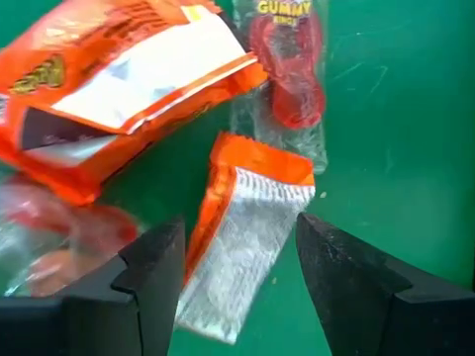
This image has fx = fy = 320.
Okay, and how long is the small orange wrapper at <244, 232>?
about 74 mm
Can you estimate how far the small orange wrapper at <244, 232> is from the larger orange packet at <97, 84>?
about 66 mm
